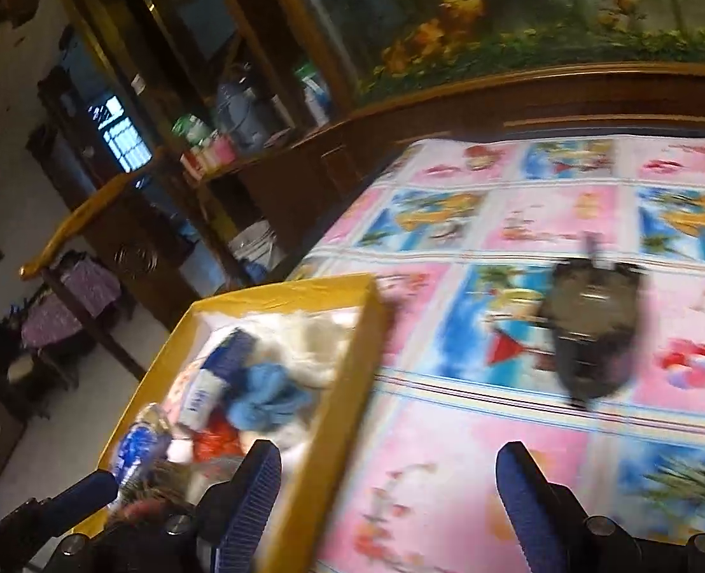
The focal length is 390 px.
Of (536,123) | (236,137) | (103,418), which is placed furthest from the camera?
(103,418)

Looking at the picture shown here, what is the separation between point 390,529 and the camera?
0.188 metres

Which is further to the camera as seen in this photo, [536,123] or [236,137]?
[236,137]

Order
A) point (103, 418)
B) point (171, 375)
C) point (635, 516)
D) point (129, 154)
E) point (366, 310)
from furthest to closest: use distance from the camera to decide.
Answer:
point (129, 154) > point (103, 418) > point (171, 375) > point (366, 310) > point (635, 516)

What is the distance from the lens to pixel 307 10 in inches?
47.60

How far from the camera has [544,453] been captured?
18.2 cm

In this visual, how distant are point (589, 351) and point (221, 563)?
183 millimetres

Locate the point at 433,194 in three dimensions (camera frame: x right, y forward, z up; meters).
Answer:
(0.102, 0.488, 0.121)

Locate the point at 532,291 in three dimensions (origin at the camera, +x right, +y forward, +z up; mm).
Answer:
(141, 283, -1)

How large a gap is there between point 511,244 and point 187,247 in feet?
12.712

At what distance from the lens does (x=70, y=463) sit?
1.952 m

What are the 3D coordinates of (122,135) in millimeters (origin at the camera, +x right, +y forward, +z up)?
(-2808, 3910, 1918)

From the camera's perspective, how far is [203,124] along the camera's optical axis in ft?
6.205

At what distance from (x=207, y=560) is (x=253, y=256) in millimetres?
1931

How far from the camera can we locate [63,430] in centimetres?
235.8

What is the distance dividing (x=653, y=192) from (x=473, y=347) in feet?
0.883

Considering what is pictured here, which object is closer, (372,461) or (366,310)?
(372,461)

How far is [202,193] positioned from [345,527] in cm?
216.5

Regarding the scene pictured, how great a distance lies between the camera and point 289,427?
0.255 metres

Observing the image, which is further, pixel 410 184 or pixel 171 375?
pixel 410 184

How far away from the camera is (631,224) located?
0.287 m

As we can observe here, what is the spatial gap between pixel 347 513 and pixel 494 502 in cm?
9.0

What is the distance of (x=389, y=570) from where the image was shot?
0.168 metres
